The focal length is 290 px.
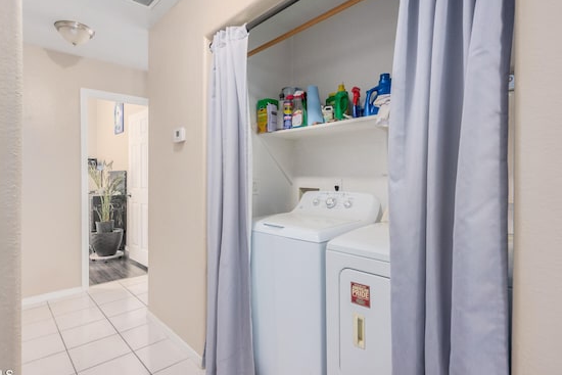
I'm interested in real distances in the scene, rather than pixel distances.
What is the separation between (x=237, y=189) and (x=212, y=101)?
22.8 inches

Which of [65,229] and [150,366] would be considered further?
[65,229]

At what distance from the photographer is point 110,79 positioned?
3184 millimetres

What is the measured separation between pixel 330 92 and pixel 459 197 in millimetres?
1467

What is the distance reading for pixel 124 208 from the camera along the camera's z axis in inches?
174

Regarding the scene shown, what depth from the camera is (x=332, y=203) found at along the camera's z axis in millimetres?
1926

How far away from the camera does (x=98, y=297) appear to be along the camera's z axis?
2.98m

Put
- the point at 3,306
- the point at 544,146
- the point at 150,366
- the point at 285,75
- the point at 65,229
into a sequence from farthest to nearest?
1. the point at 65,229
2. the point at 285,75
3. the point at 150,366
4. the point at 544,146
5. the point at 3,306

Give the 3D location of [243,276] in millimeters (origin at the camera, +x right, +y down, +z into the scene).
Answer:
(-220, 514, 1696)

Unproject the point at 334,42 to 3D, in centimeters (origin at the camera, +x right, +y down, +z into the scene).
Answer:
(38, -105, 207)

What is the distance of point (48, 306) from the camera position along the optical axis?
110 inches

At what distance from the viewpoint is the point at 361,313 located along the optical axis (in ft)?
4.03

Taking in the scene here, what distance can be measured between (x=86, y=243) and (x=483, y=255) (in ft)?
11.7

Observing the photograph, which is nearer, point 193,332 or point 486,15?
point 486,15

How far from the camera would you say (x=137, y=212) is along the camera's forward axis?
4.12 meters

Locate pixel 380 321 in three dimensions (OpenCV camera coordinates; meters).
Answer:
(0.39, 0.52, 1.18)

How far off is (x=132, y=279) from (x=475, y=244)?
3698 millimetres

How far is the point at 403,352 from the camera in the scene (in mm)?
987

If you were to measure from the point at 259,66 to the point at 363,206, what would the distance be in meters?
1.28

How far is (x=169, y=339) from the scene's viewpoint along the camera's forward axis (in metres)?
2.23

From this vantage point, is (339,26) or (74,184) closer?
(339,26)

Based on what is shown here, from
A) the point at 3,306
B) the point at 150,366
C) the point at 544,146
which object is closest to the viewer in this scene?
the point at 3,306

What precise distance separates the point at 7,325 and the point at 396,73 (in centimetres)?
122
